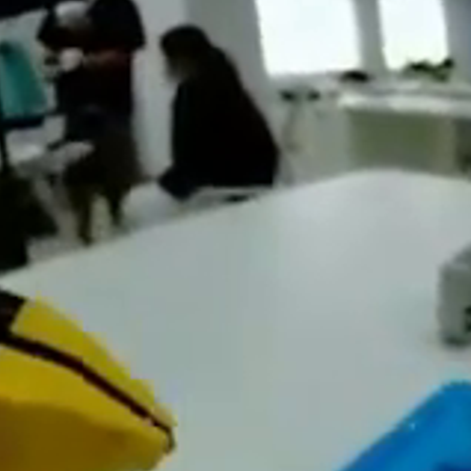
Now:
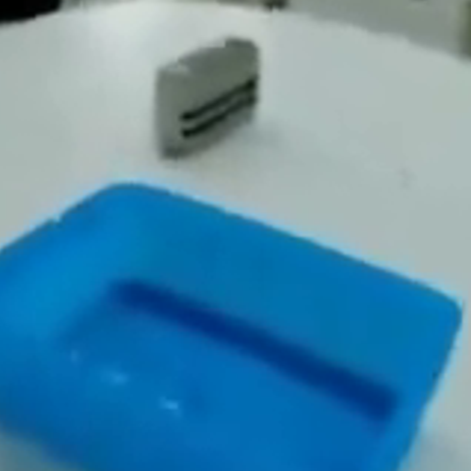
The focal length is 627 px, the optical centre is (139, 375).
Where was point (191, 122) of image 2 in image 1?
out of view
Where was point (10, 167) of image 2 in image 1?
[312, 350]
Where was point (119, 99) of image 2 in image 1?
[388, 284]
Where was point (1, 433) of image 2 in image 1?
out of view
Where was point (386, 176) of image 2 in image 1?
out of view
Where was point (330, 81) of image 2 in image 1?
out of view
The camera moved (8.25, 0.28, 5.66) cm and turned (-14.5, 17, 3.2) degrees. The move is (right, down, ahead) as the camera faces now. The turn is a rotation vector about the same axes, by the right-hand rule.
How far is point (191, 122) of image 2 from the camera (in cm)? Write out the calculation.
In image 1: out of view, so can't triangulate
Estimated depth ≈ 42.9 cm
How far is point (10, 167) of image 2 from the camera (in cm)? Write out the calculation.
In image 1: (312, 350)
Lens distortion: too large to triangulate
Estimated depth ≈ 44.1 cm
